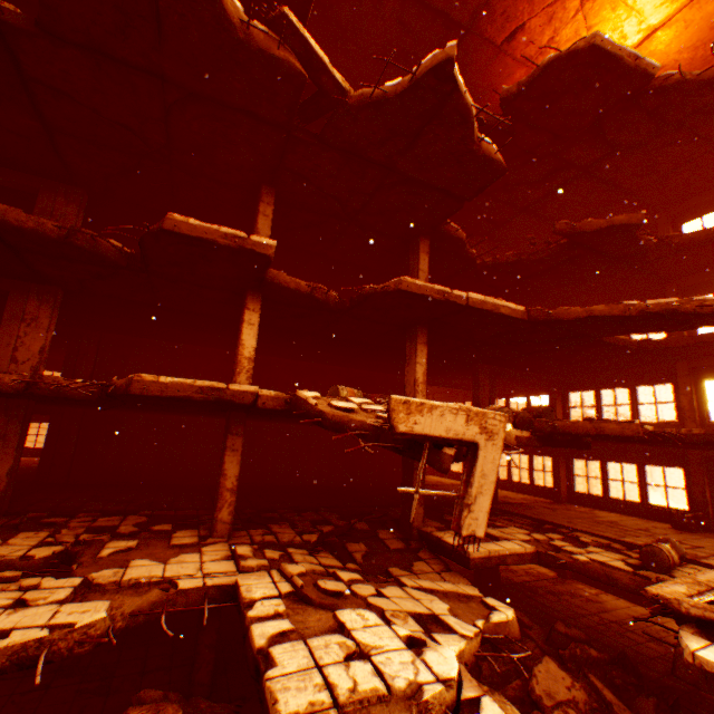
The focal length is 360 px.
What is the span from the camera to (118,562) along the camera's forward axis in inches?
243

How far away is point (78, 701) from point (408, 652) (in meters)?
7.30

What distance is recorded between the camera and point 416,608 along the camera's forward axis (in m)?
5.54

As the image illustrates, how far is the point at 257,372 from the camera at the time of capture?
53.4 ft

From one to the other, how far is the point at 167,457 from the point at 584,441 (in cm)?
1464

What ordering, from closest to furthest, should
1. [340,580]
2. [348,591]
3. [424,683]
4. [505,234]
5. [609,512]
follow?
[424,683] < [348,591] < [340,580] < [609,512] < [505,234]

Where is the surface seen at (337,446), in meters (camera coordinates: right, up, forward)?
(-0.94, -4.33, 17.20)

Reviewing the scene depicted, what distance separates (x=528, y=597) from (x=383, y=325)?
11.2 meters

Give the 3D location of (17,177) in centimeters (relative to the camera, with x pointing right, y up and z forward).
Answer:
(-917, 483, 963)

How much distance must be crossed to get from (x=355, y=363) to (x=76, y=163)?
463 inches

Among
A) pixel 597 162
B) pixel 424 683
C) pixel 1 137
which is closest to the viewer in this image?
pixel 424 683

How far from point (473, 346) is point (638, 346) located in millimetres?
5230

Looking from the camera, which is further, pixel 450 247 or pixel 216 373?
pixel 216 373

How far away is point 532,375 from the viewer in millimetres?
16438

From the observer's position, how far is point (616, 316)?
8.41 meters

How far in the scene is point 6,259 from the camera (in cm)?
805

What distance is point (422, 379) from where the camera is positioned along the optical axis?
34.7ft

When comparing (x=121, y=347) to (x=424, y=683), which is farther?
(x=121, y=347)

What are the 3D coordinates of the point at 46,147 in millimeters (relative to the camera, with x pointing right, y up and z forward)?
(-7595, 5113, 8727)

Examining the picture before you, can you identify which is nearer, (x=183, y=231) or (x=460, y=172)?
(x=183, y=231)

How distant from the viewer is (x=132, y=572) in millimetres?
5605

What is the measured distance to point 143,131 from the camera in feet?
26.3

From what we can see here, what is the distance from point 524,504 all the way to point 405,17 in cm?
1752
